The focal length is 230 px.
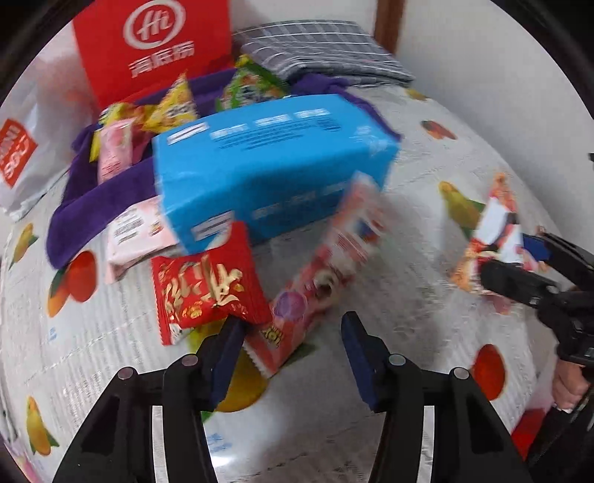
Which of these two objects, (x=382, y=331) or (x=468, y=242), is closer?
(x=382, y=331)

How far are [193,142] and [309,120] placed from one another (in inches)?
2.83

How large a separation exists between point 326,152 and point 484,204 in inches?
8.26

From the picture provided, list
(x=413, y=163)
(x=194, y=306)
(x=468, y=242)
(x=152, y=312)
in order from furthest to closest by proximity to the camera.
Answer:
(x=413, y=163), (x=468, y=242), (x=152, y=312), (x=194, y=306)

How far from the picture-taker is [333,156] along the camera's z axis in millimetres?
114

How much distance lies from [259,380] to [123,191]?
0.563 feet

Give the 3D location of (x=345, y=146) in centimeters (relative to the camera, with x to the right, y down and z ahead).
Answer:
(3.0, -6.3, 11.6)

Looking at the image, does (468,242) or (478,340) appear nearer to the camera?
(478,340)

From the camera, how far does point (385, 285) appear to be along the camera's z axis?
0.451 feet

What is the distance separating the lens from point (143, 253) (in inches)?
4.83

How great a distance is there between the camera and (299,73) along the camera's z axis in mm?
235

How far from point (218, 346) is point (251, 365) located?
38 millimetres

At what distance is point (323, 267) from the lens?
0.111m

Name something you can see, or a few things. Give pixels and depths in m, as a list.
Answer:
- pink snack tube [319,275]: 0.110 m
- table [408,260]: 0.147 m

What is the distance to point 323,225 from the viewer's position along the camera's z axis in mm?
157

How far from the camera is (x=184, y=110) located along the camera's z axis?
0.187 meters

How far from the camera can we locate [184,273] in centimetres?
10.9

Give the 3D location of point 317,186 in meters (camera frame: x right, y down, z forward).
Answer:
(0.014, -0.042, 0.128)
